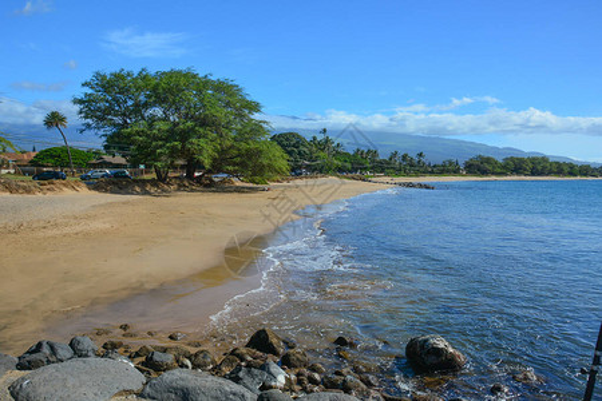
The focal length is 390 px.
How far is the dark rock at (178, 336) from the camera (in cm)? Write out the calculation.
Endpoints: (168, 336), (185, 336)
Physical size ≈ 30.7 cm
Size in pixels = 185 - 168 = 17 px
Distance from the camera = focal length × physical size / size in pixels = 390 × 30.7 / 17 = 704.3 cm
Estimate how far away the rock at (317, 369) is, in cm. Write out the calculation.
Endpoints: (308, 365), (325, 371)
Physical size ≈ 27.8 cm
Size in pixels = √((325 - 308)² + (371 - 365)²) = 18 px
Distance from the camera = focal length × physical size / size in pixels = 390 × 27.8 / 18 = 602.3 cm
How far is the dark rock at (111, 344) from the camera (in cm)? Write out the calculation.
Endpoints: (102, 345), (123, 345)
Physical size ≈ 33.4 cm
Size in pixels = 123 - 102 = 21 px
Distance from the camera = focal length × physical size / size in pixels = 390 × 33.4 / 21 = 620.3 cm
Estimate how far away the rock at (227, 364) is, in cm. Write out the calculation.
Endpoints: (219, 370), (236, 356)
Physical size ≈ 33.5 cm
Size in pixels = √((236 - 219)² + (370 - 356)²) = 22 px
Distance from the camera = focal length × physical size / size in pixels = 390 × 33.5 / 22 = 593.9 cm
